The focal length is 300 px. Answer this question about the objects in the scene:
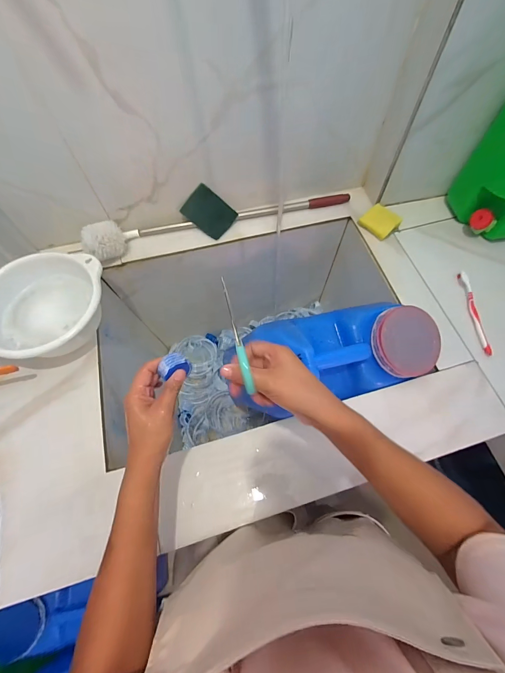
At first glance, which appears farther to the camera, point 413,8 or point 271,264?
point 271,264

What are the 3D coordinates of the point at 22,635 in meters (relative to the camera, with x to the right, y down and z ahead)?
(-0.535, 0.703, 0.720)

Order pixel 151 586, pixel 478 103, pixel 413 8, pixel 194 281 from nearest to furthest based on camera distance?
pixel 151 586 → pixel 413 8 → pixel 478 103 → pixel 194 281

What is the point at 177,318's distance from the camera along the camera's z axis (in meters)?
0.915

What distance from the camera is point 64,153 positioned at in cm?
52.8

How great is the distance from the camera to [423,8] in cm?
45.8

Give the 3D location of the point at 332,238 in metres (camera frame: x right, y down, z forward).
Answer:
(0.209, -0.250, 0.768)

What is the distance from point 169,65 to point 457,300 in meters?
0.641

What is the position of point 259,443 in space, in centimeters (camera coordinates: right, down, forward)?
(1.4, 17.6, 48.9)

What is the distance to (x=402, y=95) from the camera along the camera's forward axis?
0.537 meters

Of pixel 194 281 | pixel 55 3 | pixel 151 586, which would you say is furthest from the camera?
pixel 194 281

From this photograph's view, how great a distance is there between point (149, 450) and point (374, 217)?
0.646 metres

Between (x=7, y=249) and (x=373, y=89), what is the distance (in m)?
0.742

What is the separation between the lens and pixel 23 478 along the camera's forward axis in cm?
47.0

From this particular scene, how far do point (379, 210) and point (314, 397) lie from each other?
0.560 metres

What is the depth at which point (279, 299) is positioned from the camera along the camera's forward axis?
95.4 cm

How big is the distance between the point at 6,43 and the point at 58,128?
0.099 metres

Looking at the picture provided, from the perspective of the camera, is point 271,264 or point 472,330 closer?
point 472,330

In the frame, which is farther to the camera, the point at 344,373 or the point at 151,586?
the point at 344,373

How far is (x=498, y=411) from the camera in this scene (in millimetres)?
495

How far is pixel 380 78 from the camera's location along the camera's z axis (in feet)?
1.744

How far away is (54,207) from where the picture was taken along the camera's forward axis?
23.89 inches

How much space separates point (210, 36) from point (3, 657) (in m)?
1.305
